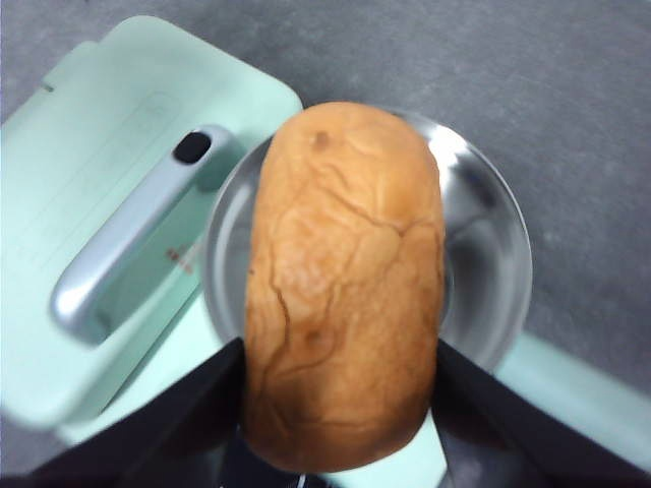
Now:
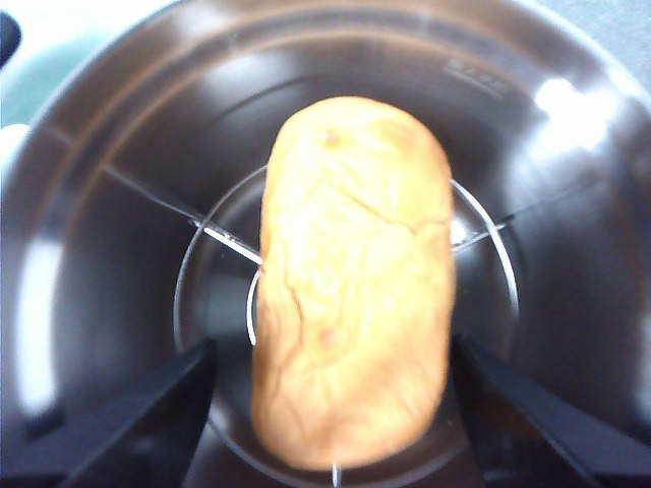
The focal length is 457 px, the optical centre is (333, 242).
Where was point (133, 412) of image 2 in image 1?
on the gripper
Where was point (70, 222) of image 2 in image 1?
[236, 224]
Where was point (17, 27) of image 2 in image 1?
[208, 140]
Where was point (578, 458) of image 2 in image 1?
on the gripper
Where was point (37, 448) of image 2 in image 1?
on the gripper
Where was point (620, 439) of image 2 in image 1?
on the gripper
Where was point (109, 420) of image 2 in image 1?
on the gripper
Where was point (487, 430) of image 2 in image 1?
on the gripper
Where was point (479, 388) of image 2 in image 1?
on the gripper
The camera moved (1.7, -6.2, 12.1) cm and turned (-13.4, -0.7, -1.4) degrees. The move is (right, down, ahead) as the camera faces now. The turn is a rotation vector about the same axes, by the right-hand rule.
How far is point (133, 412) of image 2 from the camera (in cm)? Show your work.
Same point in image 1: it moves with the camera, so can't triangulate
Depth ≈ 8.4 cm
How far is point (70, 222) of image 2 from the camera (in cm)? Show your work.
Same point in image 1: (236, 224)
Lens distortion: small
Corrected for the turn = (236, 224) rotated by (13.4, 0.7, 1.4) degrees = (240, 112)
Shift in x = 240 - 70 = 170 px
Pixels from centre = 240 - 333 = -93 px
Depth = (focal length * move right - pixels from centre * move ahead) / shift = (457 * 1.7 - (-93) * 12.1) / 170 = (776.9 - (-1125.3)) / 170 = 1902.2 / 170 = 11.2 cm
